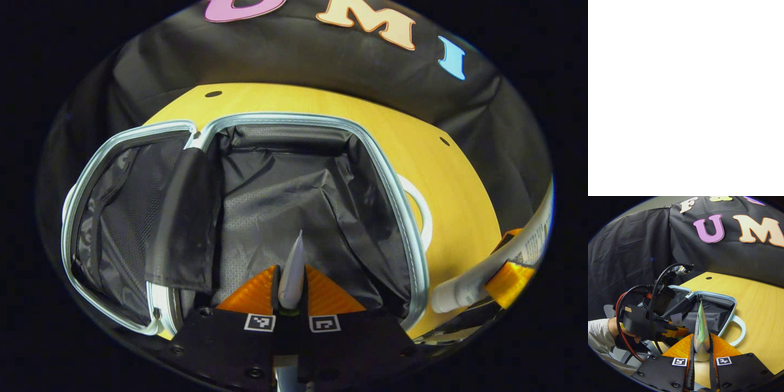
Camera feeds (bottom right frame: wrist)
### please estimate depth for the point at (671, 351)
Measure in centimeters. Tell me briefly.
It's about 8.2 centimetres away.

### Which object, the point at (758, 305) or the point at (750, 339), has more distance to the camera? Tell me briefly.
The point at (758, 305) is further away.

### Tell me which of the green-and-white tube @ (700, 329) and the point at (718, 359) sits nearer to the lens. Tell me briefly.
The point at (718, 359) is closest.

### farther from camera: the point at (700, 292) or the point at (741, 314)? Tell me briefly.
I'd go with the point at (700, 292).

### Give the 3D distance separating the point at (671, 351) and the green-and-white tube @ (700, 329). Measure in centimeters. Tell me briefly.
Just about 4.8 centimetres.

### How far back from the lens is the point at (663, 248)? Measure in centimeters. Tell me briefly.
About 84.4 centimetres from the camera.

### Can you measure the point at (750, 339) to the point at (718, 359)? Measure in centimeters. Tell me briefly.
My estimate is 27.4 centimetres.

